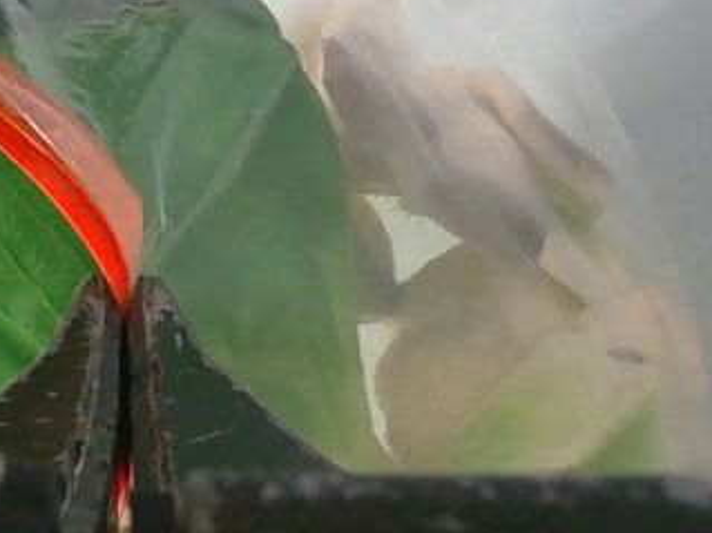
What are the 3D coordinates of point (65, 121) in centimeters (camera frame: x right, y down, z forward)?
(-4.5, -2.3, 14.5)

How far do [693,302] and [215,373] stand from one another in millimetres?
276

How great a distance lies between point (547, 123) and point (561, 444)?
0.115 m

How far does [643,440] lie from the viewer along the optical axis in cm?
33.7

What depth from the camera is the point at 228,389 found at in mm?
98

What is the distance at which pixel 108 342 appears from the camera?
4.30 inches

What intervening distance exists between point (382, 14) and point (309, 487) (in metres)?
0.383

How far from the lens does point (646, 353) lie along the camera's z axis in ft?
1.127

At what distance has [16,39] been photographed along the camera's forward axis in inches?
6.17

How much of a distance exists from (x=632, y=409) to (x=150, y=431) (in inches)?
10.76

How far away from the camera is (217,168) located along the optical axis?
0.173m

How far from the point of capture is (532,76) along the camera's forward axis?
0.377 m

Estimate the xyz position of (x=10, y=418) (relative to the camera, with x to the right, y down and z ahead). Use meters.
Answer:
(-0.032, 0.014, 0.085)

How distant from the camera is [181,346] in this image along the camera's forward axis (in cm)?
10.9

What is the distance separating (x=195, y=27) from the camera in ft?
0.597

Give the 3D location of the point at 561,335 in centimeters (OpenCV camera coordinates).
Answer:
(6.4, 2.2, 33.8)
